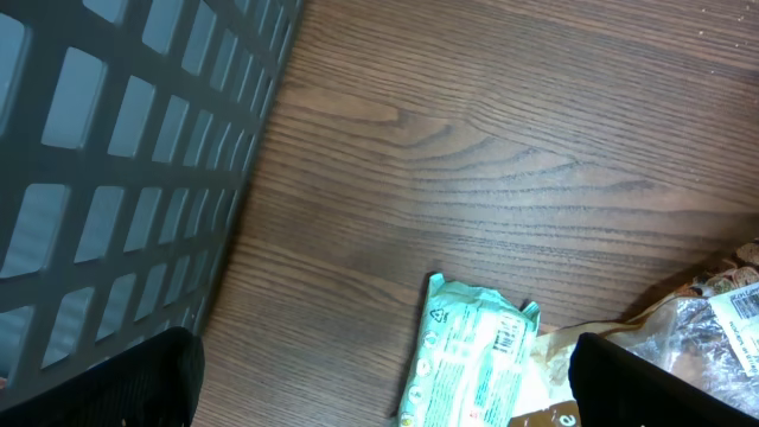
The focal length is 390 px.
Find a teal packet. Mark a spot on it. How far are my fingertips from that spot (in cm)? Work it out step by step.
Where the fingertips would meet: at (376, 350), depth ≈ 9.5 cm
Teal packet: at (478, 332), depth ≈ 25.7 cm
Forward = object depth - fingertip depth = 25.7 - 9.5 = 16.2 cm
Right of the fingertips ≈ 6.6 cm
Down from the fingertips ≈ 4.5 cm
Total distance = √(forward² + right² + down²) = √(16.2² + 6.6² + 4.5²) = 18.1 cm
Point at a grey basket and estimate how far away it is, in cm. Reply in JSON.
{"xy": [140, 77], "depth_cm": 12.6}
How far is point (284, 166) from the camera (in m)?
0.287
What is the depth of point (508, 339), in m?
0.256
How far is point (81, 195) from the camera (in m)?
0.116
